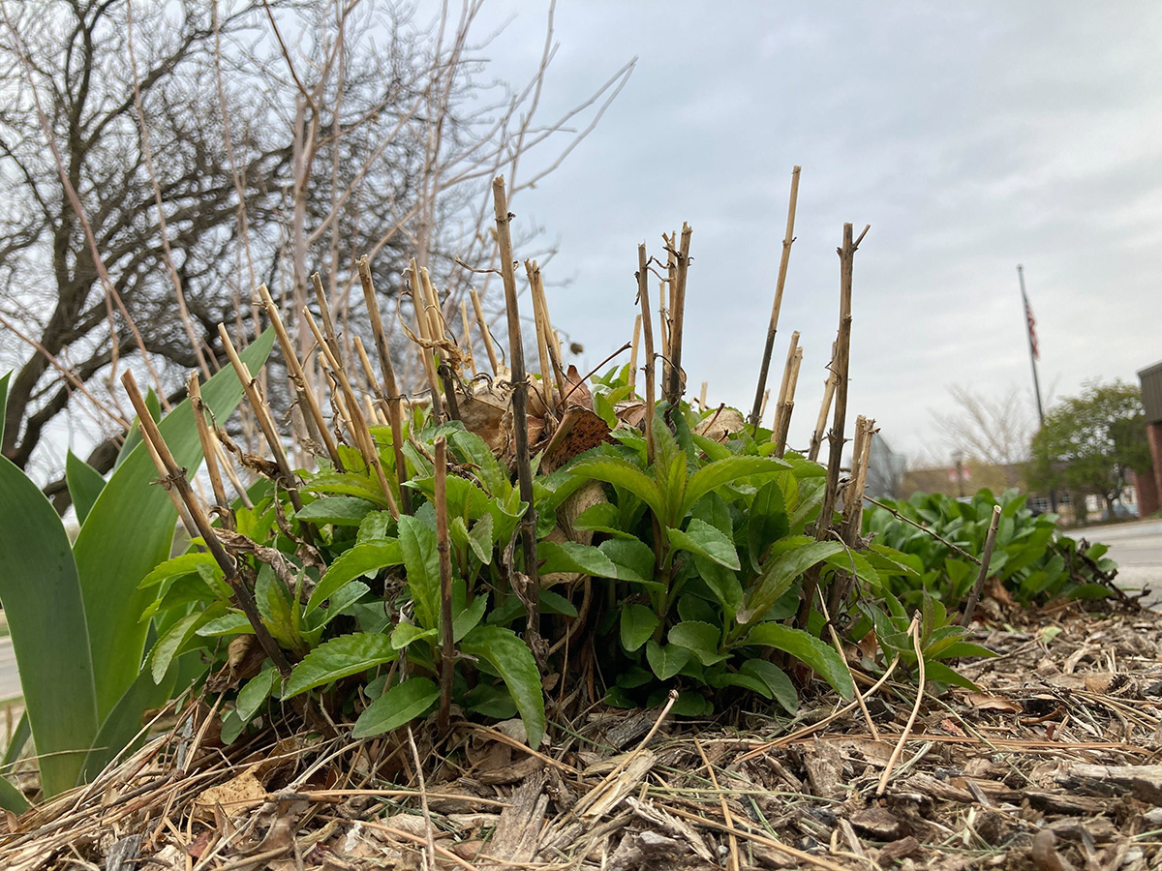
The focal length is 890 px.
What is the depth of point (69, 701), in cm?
57.4
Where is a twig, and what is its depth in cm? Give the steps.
Pixel: (521, 419)
Edges: (500, 175), (538, 660)
Span in pixels = √((538 − 500)² + (660 − 175)²) = 486 px
Physical span ≈ 22.9 cm
Depth = focal length × physical span / span in pixels = 890 × 22.9 / 486 = 41.9 cm
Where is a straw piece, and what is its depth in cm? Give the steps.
Pixel: (387, 379)
Edges: (364, 256), (411, 512)
Span in pixels = √((411 − 364)² + (512 − 256)²) = 260 px
Physical span ≈ 13.8 cm
Depth = focal length × physical span / span in pixels = 890 × 13.8 / 260 = 47.2 cm
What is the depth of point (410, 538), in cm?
42.4
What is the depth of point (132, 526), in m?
0.59
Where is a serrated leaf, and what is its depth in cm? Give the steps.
Pixel: (512, 674)
Edges: (484, 626), (544, 734)
Span in pixels = √((544 − 484)² + (734 − 626)²) = 124 px
Physical span ≈ 5.7 cm
Depth = focal length × physical span / span in pixels = 890 × 5.7 / 124 = 40.9 cm
